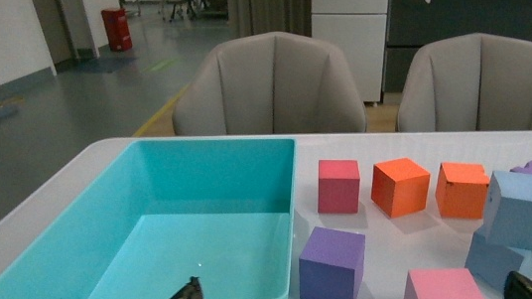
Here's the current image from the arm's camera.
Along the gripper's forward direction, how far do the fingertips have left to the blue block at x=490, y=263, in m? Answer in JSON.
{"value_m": 0.264}
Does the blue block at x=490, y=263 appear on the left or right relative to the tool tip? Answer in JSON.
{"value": "right"}
